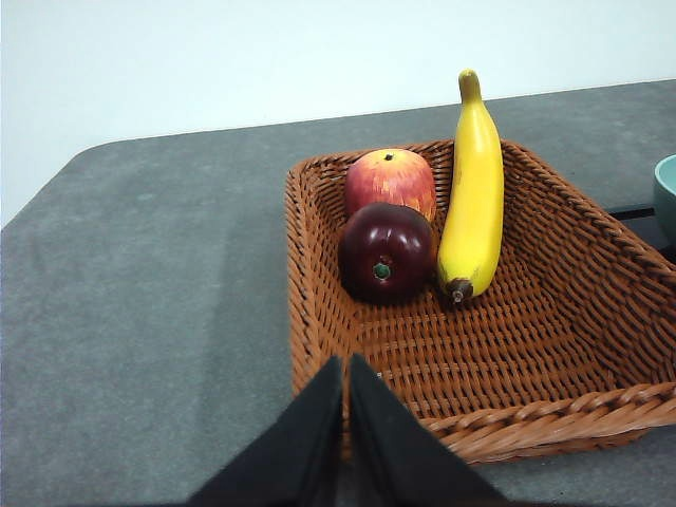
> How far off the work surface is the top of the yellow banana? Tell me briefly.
Its top is 0.110 metres up.
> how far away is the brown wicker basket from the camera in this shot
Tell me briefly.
0.274 metres, roughly.
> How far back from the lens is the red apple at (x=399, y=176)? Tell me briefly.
Somewhere near 0.334 metres.
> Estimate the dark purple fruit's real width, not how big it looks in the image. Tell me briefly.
Best guess: 0.060 metres.
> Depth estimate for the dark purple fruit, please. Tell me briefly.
The depth is 0.285 metres.
